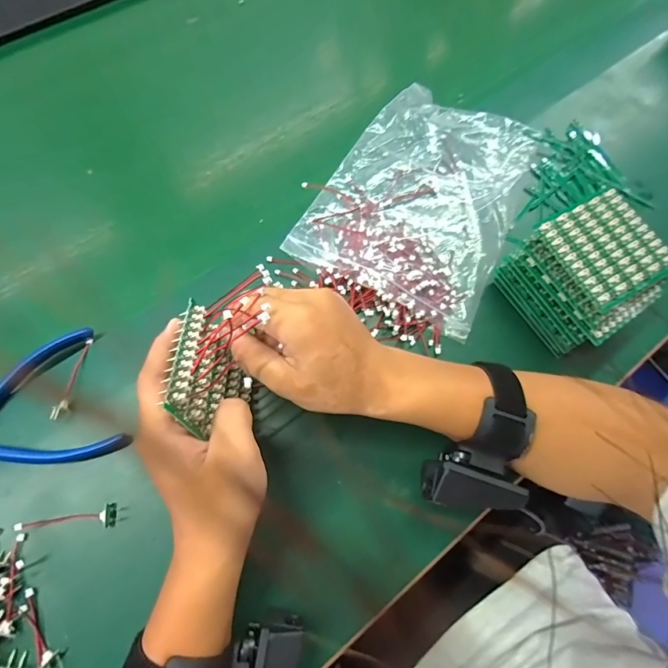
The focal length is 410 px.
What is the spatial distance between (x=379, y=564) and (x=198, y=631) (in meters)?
0.133

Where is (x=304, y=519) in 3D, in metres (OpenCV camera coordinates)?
(-0.021, 0.138, 0.298)

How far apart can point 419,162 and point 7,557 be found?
1.520 feet

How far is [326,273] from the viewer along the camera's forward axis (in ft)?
1.154

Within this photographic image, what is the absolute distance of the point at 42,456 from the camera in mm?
291

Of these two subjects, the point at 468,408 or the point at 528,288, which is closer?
the point at 468,408

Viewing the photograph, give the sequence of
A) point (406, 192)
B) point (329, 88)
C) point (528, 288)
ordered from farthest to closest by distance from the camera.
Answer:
point (329, 88), point (406, 192), point (528, 288)

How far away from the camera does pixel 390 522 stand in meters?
0.301

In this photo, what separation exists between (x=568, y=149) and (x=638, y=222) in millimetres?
151

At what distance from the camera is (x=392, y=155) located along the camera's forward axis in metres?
0.409

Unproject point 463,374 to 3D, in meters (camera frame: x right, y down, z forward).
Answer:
(0.089, 0.028, 0.276)

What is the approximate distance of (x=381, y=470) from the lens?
309 millimetres

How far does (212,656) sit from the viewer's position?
21.7 cm

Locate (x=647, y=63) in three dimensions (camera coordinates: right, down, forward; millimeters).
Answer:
(363, -312, 475)

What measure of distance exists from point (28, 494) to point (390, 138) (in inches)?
17.11

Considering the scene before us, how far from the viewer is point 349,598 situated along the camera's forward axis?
11.18 inches

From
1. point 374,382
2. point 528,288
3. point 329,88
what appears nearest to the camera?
point 374,382

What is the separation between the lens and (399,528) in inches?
11.79

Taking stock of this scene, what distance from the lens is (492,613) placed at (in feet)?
1.342

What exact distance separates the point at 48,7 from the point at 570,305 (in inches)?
26.51

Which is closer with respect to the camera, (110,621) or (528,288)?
(110,621)

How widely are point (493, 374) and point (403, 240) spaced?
14.6 centimetres

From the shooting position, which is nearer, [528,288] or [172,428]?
[172,428]
